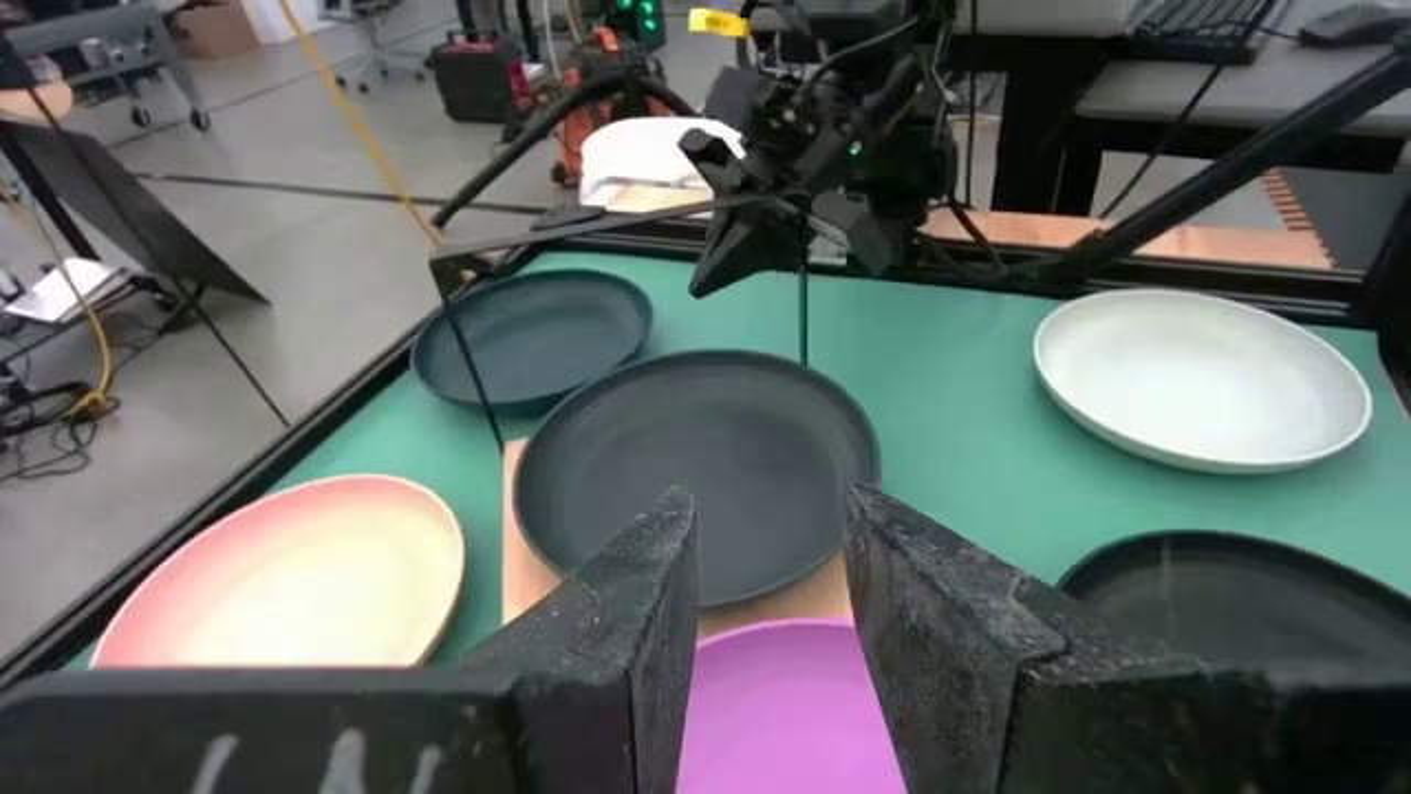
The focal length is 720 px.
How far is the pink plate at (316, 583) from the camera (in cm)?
43.6
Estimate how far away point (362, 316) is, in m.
2.375
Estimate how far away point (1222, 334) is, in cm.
51.8
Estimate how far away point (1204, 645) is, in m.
0.343
